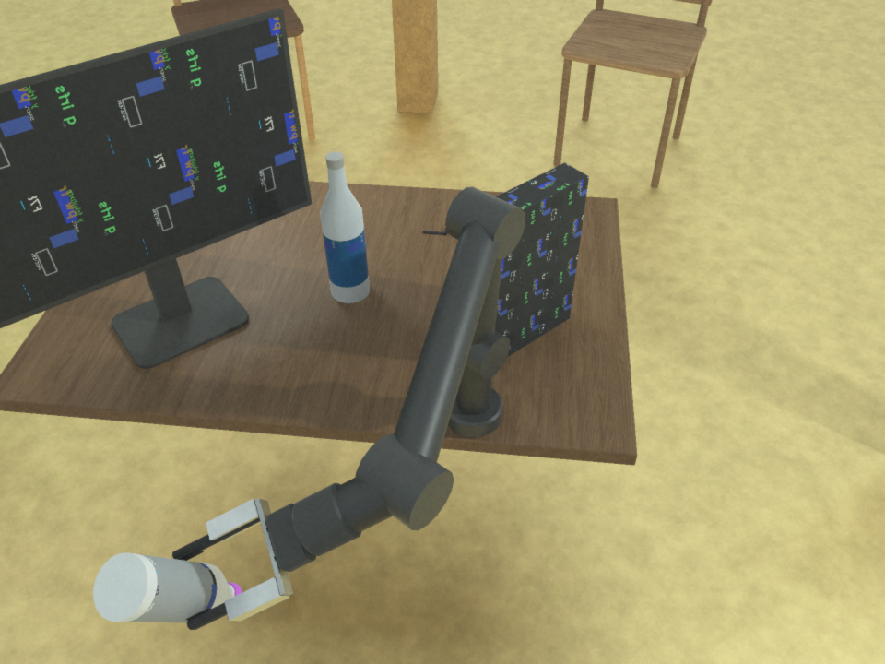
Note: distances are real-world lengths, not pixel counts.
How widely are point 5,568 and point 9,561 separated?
0.019 meters

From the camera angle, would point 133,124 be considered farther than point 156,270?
No

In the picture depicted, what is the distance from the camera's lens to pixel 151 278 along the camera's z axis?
4.611ft

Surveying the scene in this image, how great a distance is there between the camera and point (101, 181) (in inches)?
48.73

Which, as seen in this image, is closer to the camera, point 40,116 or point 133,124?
point 40,116

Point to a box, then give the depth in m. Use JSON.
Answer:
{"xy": [542, 255], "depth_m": 1.309}

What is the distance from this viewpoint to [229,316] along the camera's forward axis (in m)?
1.486

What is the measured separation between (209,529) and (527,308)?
0.678 meters

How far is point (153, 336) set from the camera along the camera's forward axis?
1.450m

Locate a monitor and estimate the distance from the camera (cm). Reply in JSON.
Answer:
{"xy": [147, 177], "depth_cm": 128.1}

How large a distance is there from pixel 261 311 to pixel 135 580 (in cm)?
76.3

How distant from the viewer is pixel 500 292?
128.7 cm

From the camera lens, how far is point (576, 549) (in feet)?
6.091

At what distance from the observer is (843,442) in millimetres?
2076

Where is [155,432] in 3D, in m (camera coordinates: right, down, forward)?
(-0.773, 0.269, 2.124)

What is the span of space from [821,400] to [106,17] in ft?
12.733

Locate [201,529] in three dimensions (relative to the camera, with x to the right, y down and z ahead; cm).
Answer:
(-58.2, 47.7, 190.4)

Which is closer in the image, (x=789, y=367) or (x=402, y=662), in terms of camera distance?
(x=402, y=662)

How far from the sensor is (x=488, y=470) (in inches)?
79.58
